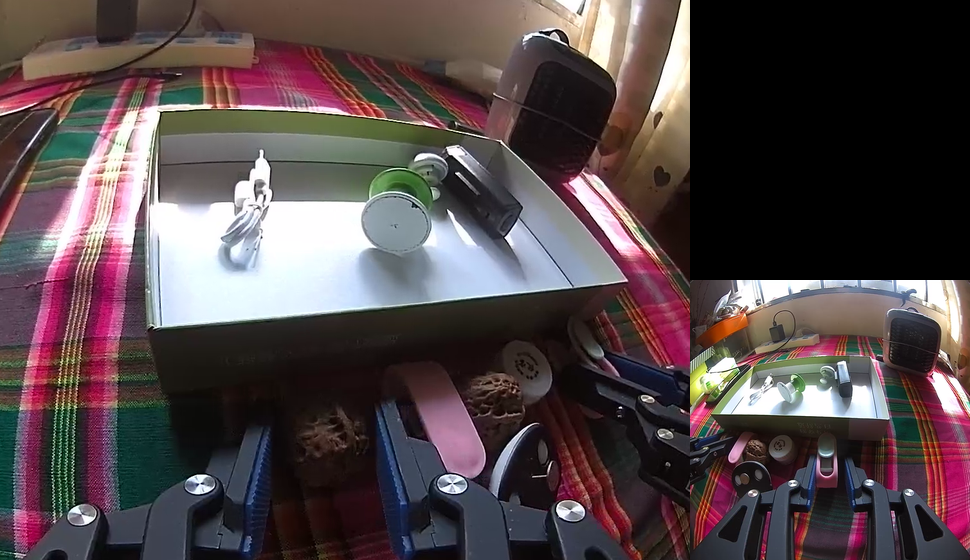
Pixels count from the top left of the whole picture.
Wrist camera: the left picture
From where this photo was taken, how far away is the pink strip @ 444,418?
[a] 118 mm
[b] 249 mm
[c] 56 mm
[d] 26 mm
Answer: [a]
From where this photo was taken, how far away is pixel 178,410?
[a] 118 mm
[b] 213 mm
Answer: [a]
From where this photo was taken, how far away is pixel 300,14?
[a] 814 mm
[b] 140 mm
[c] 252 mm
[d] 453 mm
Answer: [d]
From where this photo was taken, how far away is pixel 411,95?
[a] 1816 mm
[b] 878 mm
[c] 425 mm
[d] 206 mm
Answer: [c]
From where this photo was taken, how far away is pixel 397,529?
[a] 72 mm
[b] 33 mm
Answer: [a]
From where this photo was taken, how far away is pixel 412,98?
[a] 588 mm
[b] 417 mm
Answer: [b]
